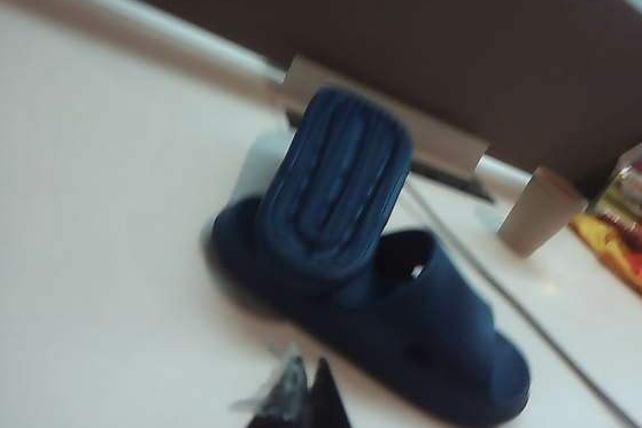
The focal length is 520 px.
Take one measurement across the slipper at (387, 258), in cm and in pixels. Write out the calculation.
Actual span ≈ 25.7 cm
Opposite edges: (279, 171), (528, 372)
Apparent span = √((528 - 279)² + (372 - 171)²) = 320 px
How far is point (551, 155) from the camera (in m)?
0.957
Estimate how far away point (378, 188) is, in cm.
44.8
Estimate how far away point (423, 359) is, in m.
0.374
